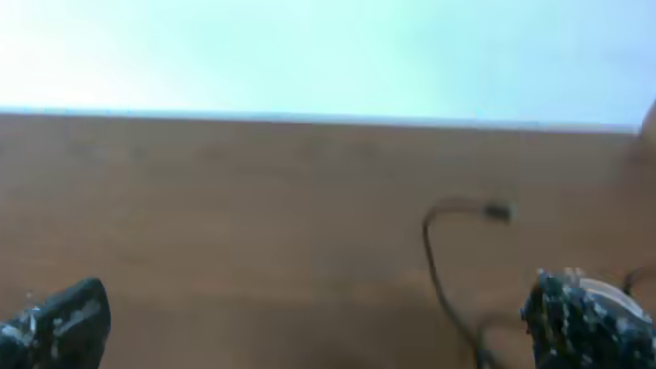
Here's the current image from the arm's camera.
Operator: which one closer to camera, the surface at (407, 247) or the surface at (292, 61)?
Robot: The surface at (407, 247)
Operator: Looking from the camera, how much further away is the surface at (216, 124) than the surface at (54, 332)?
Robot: 22.5 inches
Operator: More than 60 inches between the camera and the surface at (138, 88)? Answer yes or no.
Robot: No
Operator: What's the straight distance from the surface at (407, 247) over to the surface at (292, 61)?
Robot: 12.8 inches
